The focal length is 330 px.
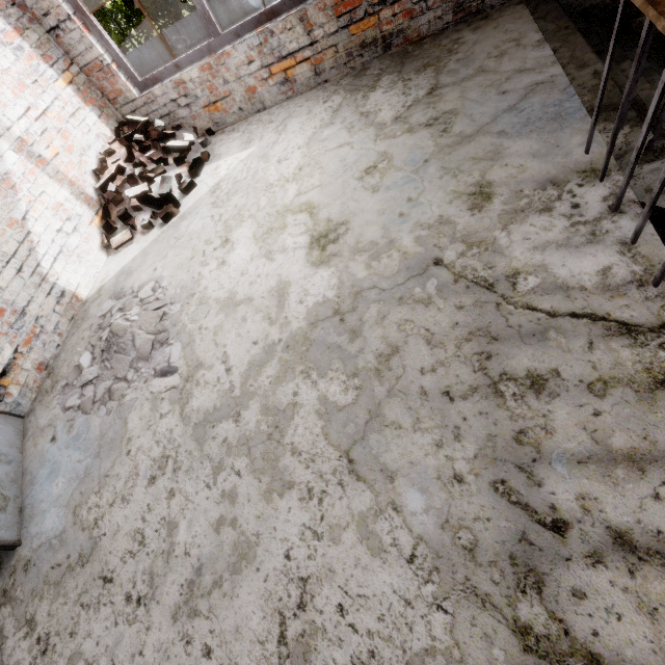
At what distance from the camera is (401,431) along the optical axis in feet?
5.45

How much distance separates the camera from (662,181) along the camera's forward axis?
136 centimetres

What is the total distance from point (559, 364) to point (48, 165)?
484 centimetres

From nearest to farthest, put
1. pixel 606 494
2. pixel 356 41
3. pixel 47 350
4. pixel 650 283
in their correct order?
pixel 606 494 < pixel 650 283 < pixel 47 350 < pixel 356 41

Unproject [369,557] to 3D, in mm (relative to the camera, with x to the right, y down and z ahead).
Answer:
(162, 985, 1456)

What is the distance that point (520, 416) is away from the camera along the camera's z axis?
4.90ft

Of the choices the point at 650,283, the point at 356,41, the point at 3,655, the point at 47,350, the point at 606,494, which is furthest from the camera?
the point at 356,41

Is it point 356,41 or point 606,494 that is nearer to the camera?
point 606,494

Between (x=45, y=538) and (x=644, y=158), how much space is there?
4599mm

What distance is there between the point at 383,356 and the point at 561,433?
0.88 metres

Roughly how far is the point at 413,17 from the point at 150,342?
4.03m

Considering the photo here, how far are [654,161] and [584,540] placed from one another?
2.27 m

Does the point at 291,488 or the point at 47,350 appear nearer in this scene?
the point at 291,488

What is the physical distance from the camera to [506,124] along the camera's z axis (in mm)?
2422

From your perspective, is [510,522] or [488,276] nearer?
[510,522]

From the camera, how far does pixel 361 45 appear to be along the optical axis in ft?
11.7

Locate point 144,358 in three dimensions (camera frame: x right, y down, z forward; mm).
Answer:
(-1507, 213, 2672)

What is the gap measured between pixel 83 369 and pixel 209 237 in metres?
1.65

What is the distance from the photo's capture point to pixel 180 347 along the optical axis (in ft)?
8.59

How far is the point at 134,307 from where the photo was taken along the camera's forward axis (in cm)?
315

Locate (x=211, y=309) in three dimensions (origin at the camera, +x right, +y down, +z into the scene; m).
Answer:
(-0.99, -0.19, 2.71)

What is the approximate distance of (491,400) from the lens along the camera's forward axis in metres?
1.57

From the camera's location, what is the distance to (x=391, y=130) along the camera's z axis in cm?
294
